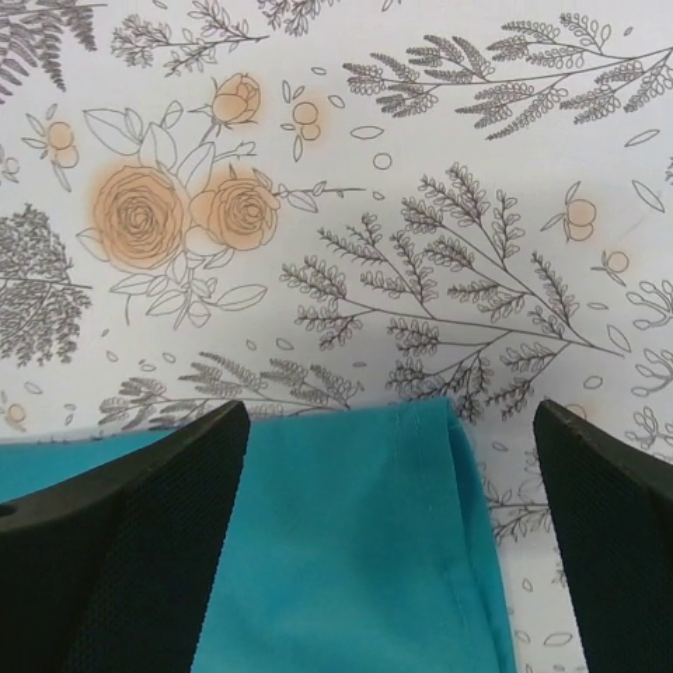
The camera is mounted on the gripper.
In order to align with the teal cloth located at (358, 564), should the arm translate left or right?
Left.
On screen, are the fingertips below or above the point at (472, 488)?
Above.
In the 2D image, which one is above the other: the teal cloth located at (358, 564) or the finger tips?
The finger tips.
